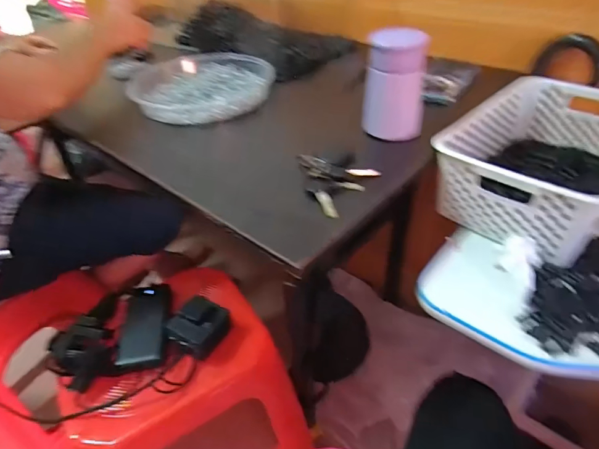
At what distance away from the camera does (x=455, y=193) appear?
1.729 ft

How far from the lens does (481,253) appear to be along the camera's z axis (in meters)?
0.493

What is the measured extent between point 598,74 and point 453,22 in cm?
25.4

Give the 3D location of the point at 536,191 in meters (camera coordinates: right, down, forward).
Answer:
(0.261, -0.036, 0.441)

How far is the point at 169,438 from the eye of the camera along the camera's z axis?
1.940ft

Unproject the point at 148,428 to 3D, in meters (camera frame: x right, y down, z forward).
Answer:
(-0.215, 0.291, 0.570)

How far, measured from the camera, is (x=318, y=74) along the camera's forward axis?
76.4cm

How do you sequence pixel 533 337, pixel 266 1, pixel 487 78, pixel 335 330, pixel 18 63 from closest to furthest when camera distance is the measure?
pixel 533 337
pixel 18 63
pixel 487 78
pixel 335 330
pixel 266 1

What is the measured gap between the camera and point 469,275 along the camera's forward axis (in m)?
0.500

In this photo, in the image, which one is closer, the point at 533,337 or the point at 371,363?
the point at 533,337

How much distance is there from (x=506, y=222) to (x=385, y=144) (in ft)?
0.596

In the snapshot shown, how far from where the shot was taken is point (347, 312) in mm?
803

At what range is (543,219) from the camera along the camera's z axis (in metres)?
0.454

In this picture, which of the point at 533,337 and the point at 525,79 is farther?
the point at 525,79

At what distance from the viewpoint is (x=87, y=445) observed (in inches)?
21.30

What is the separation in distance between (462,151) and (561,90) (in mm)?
248

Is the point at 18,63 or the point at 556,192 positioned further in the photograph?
the point at 18,63

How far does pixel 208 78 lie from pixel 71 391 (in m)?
0.550

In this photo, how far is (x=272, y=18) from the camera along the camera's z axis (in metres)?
1.036

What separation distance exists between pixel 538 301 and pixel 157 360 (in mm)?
529

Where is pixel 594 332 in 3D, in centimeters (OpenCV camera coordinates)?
(30.1, 11.0, 40.9)

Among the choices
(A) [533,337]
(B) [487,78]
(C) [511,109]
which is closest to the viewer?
(A) [533,337]

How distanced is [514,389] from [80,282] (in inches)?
37.30
